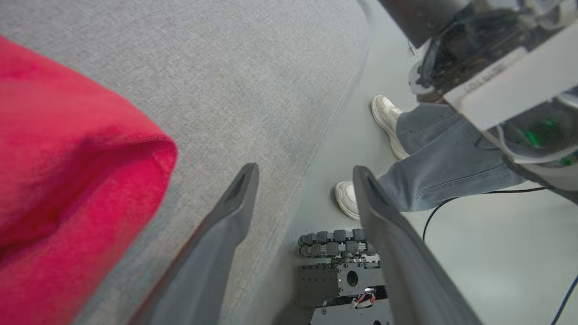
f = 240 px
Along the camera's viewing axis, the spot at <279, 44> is 24.3 centimeters out.
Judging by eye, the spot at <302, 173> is 20.7 centimeters from the camera.
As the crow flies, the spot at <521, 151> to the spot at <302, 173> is 14.2 centimeters.
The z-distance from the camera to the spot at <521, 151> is 10.8 centimeters.
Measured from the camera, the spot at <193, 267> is 6.3 centimeters away.
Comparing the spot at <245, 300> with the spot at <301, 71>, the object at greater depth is the spot at <301, 71>.
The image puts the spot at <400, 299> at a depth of 6.2 centimeters.
